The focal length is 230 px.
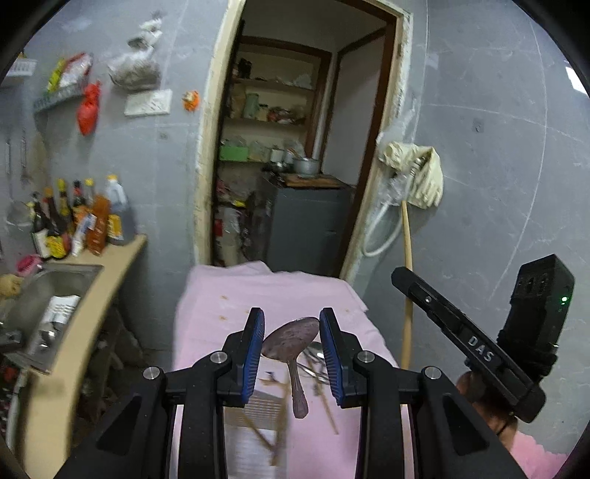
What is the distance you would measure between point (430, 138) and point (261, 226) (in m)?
1.13

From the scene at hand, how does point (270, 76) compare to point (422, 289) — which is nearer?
point (422, 289)

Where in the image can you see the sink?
(48,291)

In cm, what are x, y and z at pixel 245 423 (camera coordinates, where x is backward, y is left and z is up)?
(-28.3, 7.3, -26.3)

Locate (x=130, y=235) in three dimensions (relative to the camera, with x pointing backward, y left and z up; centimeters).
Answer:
(-68.5, 59.4, 7.9)

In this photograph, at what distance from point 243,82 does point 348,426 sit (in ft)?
7.35

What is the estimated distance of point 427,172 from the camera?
0.66m

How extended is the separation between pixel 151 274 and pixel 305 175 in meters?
1.06

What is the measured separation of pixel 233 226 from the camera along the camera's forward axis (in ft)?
5.75

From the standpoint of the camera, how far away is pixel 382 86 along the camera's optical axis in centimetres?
74.3

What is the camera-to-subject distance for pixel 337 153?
157.0 centimetres

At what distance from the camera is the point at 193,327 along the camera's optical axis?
455 mm

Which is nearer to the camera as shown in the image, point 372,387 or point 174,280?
point 372,387

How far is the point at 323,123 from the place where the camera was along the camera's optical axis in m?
1.74

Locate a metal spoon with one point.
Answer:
(291, 341)

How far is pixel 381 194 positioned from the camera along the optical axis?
81.5cm

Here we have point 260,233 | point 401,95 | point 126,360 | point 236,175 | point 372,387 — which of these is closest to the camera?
point 372,387

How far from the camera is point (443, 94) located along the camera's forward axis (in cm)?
57.3

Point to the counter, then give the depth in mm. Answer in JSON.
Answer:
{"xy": [111, 265], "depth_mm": 559}

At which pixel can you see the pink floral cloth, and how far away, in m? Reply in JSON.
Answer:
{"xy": [229, 295], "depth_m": 0.560}

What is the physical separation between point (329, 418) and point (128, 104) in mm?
1039
